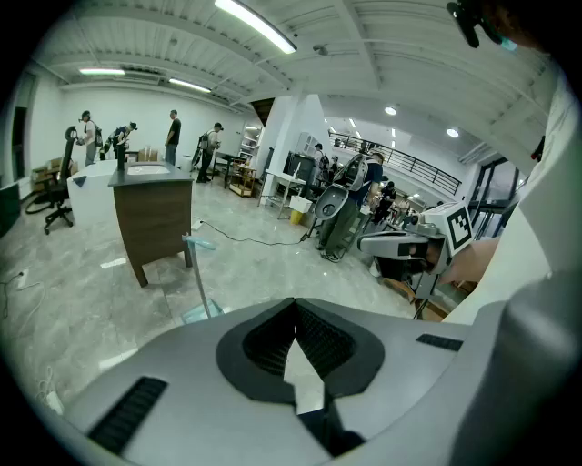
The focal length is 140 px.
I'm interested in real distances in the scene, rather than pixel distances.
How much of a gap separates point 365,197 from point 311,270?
3.421ft

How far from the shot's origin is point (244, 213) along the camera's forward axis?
88.99 inches

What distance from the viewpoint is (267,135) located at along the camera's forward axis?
2961mm

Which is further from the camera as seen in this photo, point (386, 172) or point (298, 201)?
point (386, 172)

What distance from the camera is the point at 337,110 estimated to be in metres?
3.80

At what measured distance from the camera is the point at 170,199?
650 mm

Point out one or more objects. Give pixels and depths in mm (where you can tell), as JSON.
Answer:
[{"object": "desk", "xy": [152, 218]}, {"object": "dustpan", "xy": [196, 272], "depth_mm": 408}]

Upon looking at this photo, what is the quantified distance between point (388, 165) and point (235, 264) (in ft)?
21.28

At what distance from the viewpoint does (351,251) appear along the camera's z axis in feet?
7.41

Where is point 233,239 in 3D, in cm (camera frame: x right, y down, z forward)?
(-66.7, 8.8, 153.5)

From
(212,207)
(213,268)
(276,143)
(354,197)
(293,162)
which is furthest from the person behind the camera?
(293,162)

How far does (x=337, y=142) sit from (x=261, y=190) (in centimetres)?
446.9

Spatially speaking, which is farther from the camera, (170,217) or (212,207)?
(212,207)

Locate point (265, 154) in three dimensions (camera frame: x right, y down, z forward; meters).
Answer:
(-0.614, -1.960, 3.156)

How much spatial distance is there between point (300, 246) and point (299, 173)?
69.47 inches

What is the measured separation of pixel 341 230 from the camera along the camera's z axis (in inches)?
64.67

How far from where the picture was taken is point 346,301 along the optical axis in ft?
4.02

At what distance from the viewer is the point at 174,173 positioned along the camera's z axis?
69.1 cm
